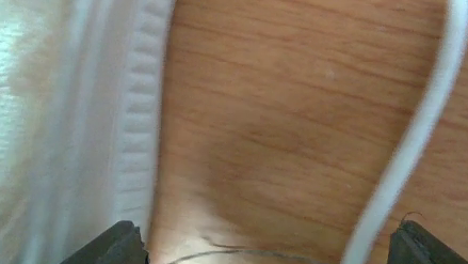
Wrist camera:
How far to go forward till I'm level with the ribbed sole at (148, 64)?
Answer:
That'd be 3.3 cm.
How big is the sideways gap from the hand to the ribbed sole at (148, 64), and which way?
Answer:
Around 3.2 cm to the left.
